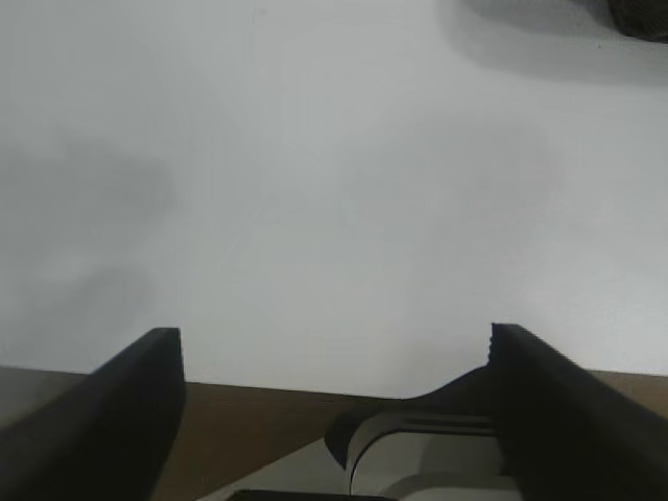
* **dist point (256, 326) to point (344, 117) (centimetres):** 12.5
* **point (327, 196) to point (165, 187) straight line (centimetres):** 8.7
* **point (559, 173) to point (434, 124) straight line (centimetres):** 7.6
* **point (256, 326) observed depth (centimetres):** 28.3
